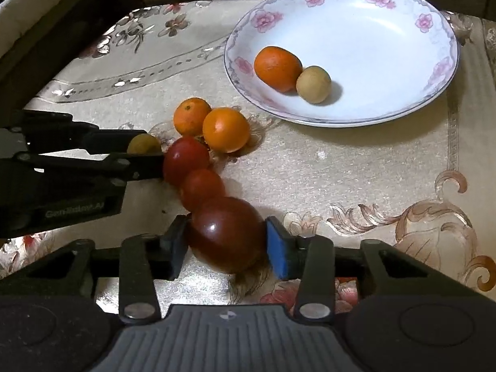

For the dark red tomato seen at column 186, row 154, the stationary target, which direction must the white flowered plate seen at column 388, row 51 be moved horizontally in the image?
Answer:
left
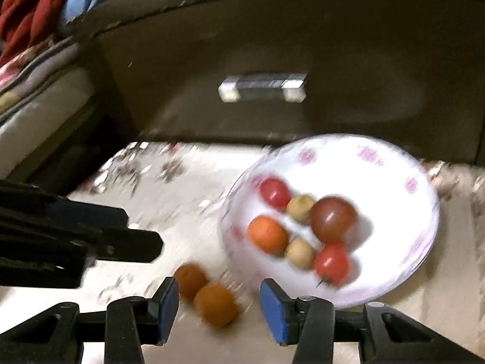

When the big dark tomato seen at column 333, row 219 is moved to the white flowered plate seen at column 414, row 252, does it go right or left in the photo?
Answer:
right
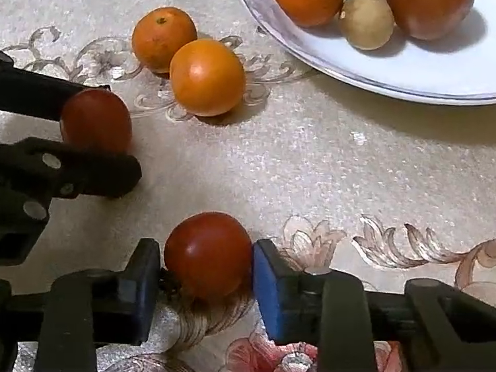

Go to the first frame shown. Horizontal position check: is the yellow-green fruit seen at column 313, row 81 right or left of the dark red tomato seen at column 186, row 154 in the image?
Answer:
right
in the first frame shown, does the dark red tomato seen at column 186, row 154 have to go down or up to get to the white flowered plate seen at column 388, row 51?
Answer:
up
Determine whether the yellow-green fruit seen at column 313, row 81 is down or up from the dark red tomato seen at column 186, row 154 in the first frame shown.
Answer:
up
